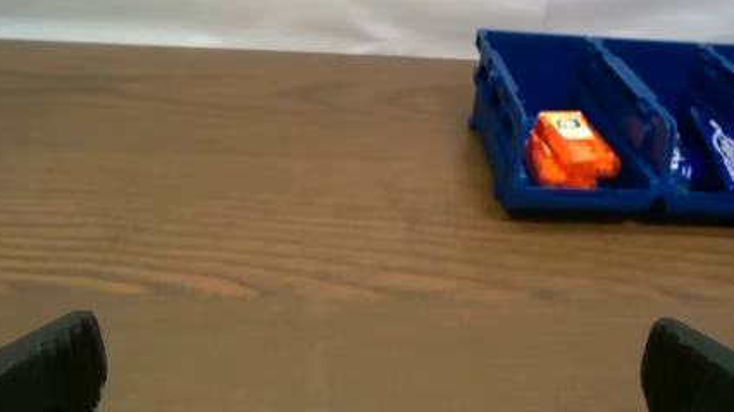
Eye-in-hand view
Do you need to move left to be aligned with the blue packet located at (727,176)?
no
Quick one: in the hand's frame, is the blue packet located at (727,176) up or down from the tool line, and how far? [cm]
down 11.8
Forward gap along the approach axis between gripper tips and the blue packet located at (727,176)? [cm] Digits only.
28.1
